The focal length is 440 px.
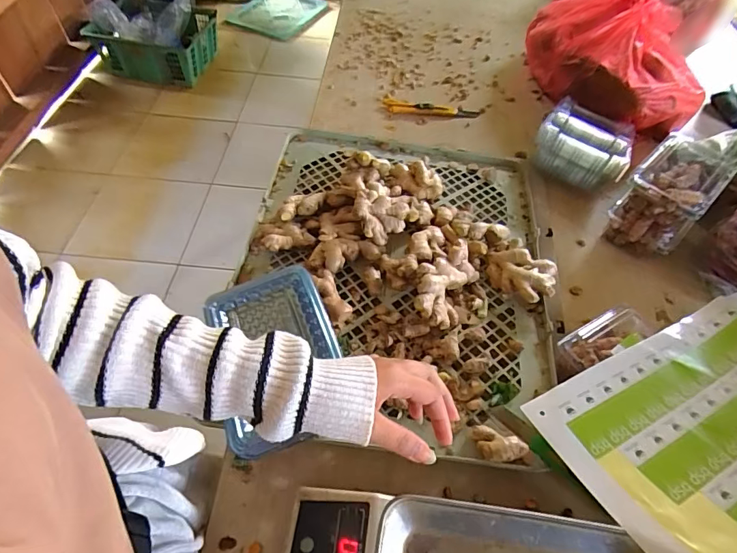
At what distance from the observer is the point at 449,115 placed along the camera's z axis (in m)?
0.836

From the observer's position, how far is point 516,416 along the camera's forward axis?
47.4 cm

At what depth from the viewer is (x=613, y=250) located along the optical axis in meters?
0.672

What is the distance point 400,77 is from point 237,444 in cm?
75.9

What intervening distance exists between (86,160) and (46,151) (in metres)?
0.151

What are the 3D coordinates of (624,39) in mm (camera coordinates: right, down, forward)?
(459, -426, 797)

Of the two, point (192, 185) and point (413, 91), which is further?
point (192, 185)

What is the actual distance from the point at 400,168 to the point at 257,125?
1340mm

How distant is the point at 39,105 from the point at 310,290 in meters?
1.730

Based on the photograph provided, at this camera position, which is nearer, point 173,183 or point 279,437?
point 279,437

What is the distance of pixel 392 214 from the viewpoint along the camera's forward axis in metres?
0.591

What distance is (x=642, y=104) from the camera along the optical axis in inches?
29.57

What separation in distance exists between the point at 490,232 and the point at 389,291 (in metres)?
0.166

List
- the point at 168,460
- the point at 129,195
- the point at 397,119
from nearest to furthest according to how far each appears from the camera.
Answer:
the point at 168,460, the point at 397,119, the point at 129,195

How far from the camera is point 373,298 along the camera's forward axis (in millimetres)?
574

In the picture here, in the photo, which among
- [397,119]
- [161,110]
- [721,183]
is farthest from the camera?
[161,110]

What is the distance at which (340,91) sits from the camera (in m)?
0.853

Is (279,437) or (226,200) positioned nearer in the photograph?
(279,437)

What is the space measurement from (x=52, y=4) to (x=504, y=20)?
66.79 inches

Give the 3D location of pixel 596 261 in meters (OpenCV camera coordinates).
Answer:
(0.340, -0.022, 0.663)

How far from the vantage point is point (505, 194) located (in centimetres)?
69.8

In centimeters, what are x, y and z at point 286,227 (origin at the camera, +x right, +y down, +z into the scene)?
(-11.1, -6.8, 60.6)

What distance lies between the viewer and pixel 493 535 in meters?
0.360
